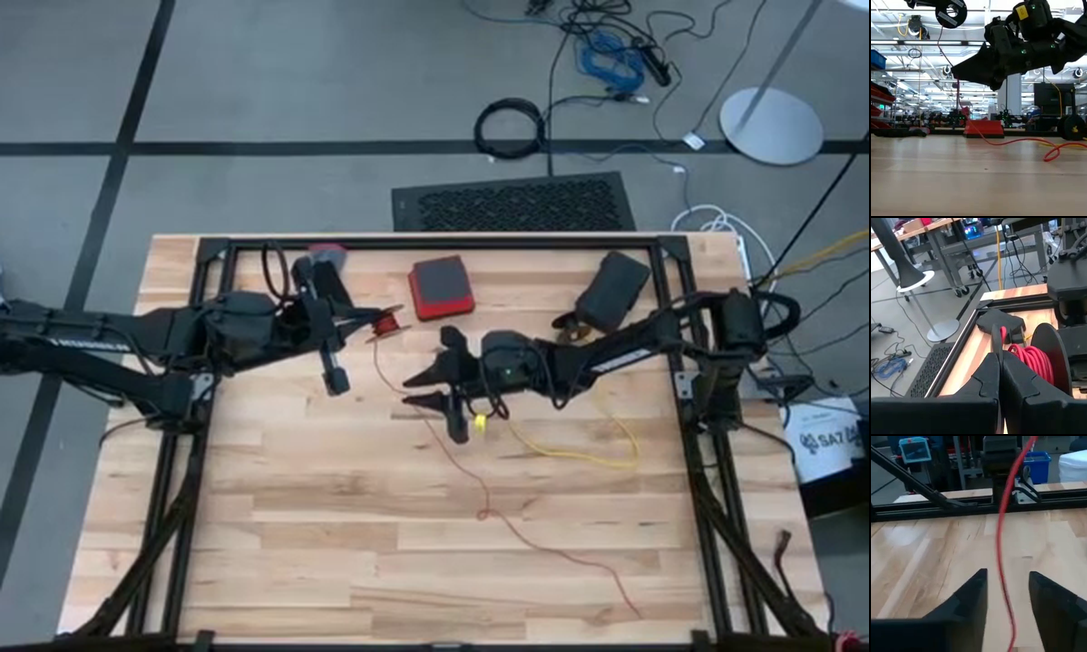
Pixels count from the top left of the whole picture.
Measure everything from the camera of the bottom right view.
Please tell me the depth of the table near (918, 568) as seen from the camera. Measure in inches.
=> 13.5 in
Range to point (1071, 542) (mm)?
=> 341 mm
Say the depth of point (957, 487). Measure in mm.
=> 2445 mm
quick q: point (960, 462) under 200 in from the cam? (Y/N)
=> Y
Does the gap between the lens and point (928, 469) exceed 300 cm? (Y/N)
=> N
